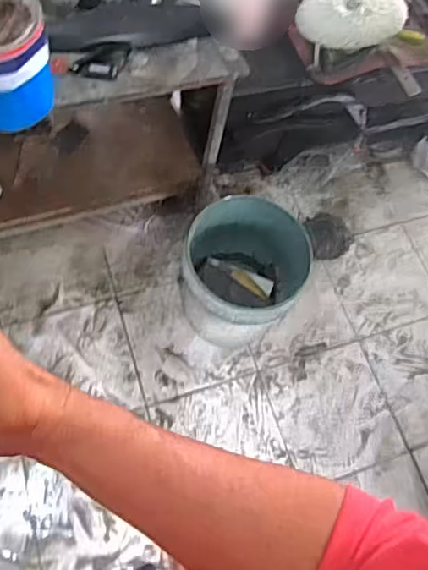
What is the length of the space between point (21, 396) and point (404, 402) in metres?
1.499

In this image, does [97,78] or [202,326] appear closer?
[97,78]

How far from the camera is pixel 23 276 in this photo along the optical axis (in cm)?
165.2

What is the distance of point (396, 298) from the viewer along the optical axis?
1805 mm

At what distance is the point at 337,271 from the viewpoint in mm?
1824

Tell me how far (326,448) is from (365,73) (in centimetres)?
105.1

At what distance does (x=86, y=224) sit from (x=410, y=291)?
1.003 m

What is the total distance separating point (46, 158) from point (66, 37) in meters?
0.537

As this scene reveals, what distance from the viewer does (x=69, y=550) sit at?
1.403 m

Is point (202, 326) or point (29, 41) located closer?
point (29, 41)

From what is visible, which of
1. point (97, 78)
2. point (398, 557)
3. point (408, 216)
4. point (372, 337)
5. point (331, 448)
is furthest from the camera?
point (408, 216)

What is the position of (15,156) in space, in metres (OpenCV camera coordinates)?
(-0.558, -0.364, 1.626)

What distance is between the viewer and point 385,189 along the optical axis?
2.003 meters

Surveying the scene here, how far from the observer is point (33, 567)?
4.568ft

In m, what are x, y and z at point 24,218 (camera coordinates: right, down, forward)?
(-0.538, -0.191, 1.662)

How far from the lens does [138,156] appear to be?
5.736 ft

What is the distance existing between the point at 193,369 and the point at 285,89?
80.8cm

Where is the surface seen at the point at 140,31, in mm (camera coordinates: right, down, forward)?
(-159, -547, 1211)

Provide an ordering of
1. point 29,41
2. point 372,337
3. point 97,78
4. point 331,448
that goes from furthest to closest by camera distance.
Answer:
point 372,337
point 331,448
point 97,78
point 29,41

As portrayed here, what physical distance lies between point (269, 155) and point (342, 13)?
593 mm

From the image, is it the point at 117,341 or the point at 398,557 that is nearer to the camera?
the point at 398,557

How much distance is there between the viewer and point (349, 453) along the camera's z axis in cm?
158.2

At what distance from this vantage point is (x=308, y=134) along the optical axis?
1851mm
